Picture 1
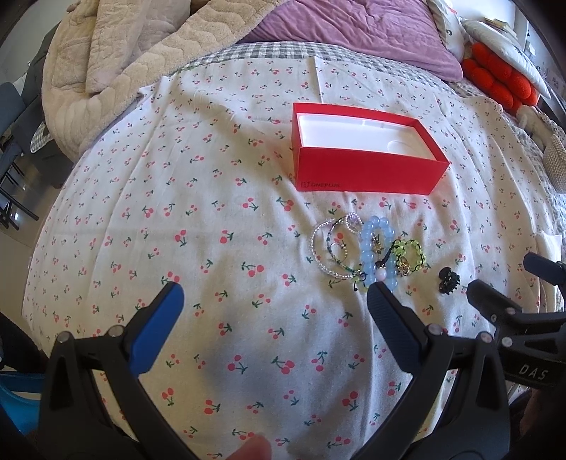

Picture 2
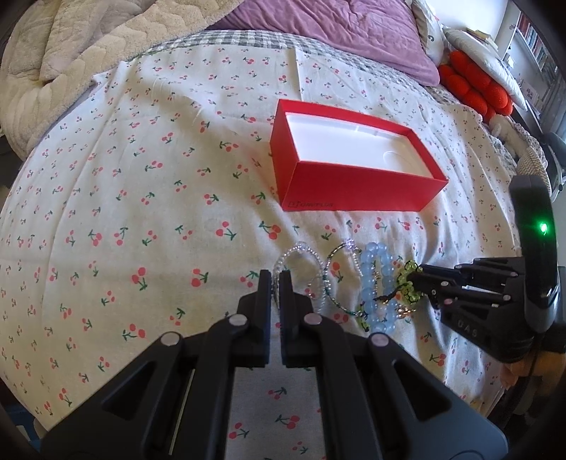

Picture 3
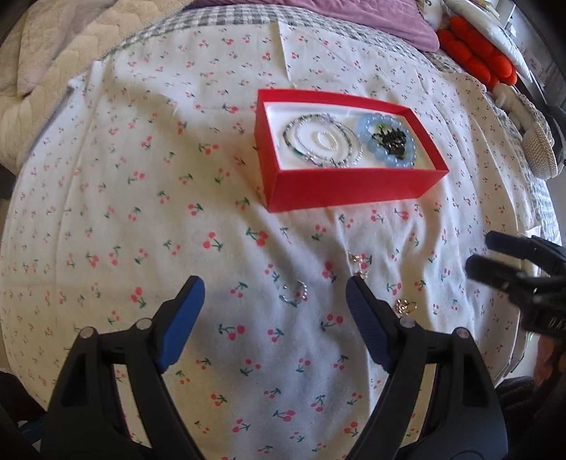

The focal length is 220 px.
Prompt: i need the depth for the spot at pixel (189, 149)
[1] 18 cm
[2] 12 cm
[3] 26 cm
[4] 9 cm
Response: 1

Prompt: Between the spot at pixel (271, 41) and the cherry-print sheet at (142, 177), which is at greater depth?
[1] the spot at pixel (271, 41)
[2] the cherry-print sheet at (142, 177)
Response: 1

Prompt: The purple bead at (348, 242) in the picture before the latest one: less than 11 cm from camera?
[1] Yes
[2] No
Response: 2

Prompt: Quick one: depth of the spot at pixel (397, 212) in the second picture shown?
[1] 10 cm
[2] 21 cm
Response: 2

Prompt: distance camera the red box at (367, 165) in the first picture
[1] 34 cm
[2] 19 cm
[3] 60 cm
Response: 2

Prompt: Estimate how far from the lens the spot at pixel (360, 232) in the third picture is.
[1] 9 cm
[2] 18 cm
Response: 2

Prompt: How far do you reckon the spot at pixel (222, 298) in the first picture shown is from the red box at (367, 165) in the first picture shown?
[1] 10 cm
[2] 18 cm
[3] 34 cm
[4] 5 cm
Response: 2

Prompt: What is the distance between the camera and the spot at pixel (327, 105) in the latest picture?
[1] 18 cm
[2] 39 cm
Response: 1

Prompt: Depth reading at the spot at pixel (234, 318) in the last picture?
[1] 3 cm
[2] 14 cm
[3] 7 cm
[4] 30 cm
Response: 2

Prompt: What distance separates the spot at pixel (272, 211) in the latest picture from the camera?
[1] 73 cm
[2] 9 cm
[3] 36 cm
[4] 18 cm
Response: 4

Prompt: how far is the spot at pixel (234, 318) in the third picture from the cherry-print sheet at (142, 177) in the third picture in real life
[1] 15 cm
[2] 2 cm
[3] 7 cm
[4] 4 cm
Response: 1

